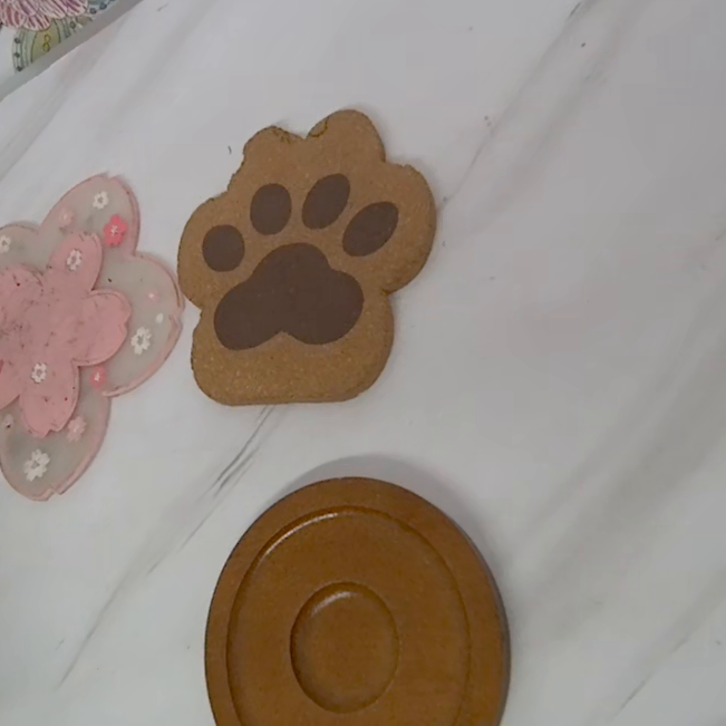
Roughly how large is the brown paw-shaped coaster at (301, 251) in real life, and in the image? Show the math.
Actual size ≈ 11.2 cm
Edges: (303, 138), (313, 401)
Apparent size = √((313 − 303)² + (401 − 138)²) = 263 px
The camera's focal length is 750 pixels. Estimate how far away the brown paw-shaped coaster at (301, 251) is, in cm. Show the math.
Depth = focal length × actual size ÷ apparent size = 750 × 11.2 ÷ 263 = 31.9 cm
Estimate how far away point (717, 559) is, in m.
0.222
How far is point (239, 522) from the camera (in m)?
0.296
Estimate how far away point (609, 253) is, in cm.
26.0
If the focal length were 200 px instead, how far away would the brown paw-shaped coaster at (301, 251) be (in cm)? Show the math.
Depth = focal length × actual size ÷ apparent size = 200 × 11.2 ÷ 263 = 8.5 cm
